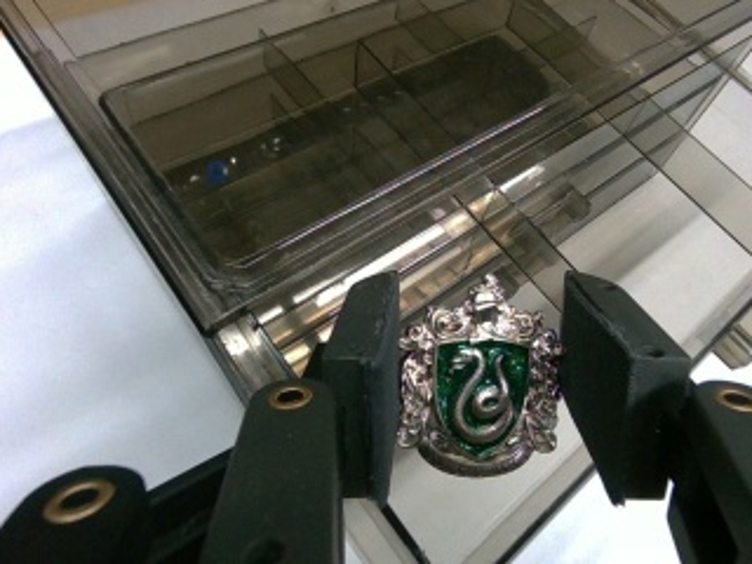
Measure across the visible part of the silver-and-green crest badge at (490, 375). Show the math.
Actual span ~ 2.7 cm
Endpoints: (402, 373), (554, 377)
Apparent span = sqrt((554 - 402)**2 + (377 - 373)**2) = 152 px
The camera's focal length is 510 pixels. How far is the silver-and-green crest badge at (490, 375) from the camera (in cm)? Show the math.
Distance = focal length * actual span / apparent span = 510 * 2.7 / 152 = 9.1 cm
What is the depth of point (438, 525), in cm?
18.2
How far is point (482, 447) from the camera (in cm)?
8.5
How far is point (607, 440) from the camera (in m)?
0.077
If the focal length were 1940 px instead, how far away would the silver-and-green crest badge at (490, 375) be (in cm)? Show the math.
Distance = focal length * actual span / apparent span = 1940 * 2.7 / 152 = 34.5 cm
